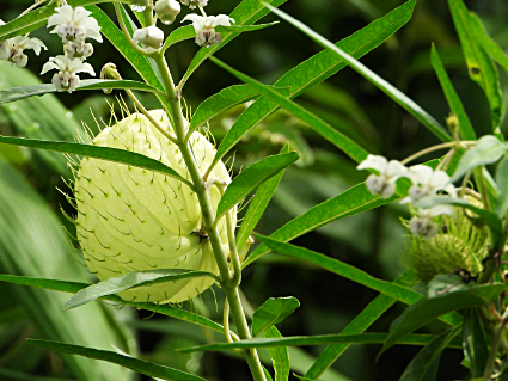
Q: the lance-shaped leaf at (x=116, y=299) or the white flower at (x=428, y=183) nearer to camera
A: The white flower is nearer the lens.
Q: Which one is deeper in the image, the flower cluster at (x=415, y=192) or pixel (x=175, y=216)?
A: Pixel (x=175, y=216), it's more distant.
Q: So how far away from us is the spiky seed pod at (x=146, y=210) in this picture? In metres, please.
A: Estimated at 0.410 meters.
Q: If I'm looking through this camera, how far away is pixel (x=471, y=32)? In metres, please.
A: Somewhere near 0.427 meters.
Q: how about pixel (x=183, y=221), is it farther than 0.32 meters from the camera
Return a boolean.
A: true
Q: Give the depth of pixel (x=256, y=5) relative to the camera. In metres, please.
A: Estimated at 0.401 meters.
